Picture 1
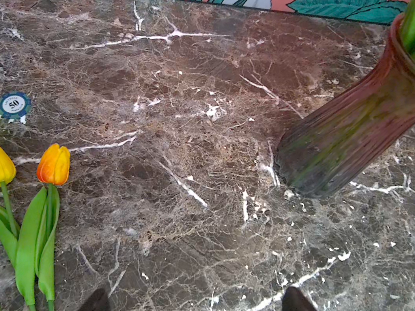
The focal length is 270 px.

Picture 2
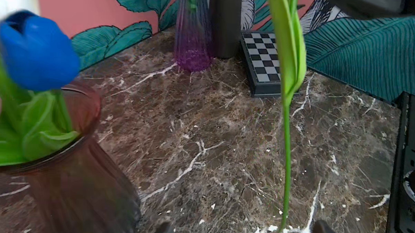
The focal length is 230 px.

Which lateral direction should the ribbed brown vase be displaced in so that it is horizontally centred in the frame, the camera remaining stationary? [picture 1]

left

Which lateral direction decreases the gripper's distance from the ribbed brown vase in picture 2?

left

